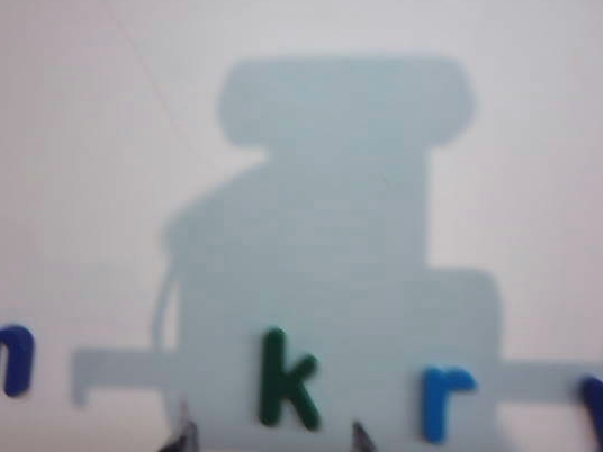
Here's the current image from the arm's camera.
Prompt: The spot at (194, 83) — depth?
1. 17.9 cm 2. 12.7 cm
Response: 1. 17.9 cm

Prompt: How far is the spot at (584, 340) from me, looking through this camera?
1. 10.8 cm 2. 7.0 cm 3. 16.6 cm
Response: 3. 16.6 cm

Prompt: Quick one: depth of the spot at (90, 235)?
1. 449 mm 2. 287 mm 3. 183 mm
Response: 3. 183 mm

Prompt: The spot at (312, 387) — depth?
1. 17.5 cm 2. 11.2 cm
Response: 1. 17.5 cm

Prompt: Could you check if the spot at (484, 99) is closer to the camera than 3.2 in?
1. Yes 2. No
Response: 2. No

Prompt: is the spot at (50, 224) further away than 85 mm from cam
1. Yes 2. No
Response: 1. Yes

